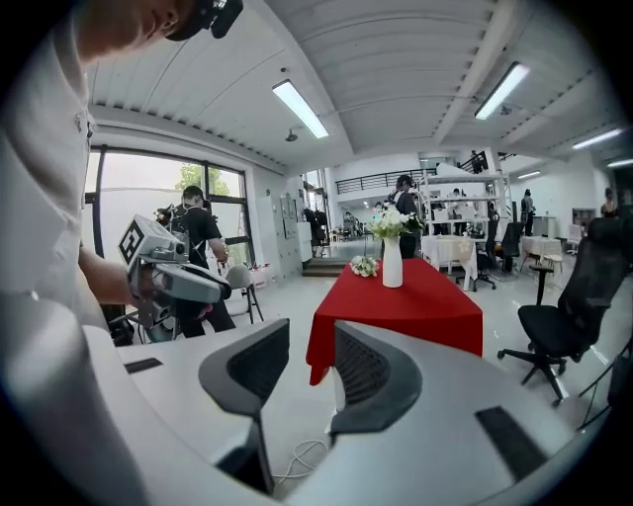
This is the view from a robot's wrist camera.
Prompt: Depth of point (218, 199) from the viewer?
A. 1.63 metres B. 2.49 metres C. 1.07 metres D. 3.81 metres
Response: B.

Prompt: closest to cam between point (325, 342) and point (212, 156)?
A. point (212, 156) B. point (325, 342)
Response: B.

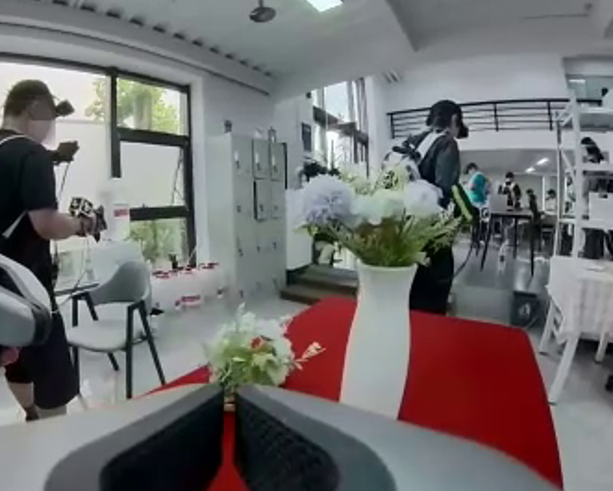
Prompt: Depth of point (65, 199) from the viewer?
A. 9.24 metres B. 1.94 metres C. 20.18 metres D. 4.23 metres
Response: B.

Prompt: closest to cam between point (463, 354) and point (145, 99)?
A. point (145, 99) B. point (463, 354)
Response: B.

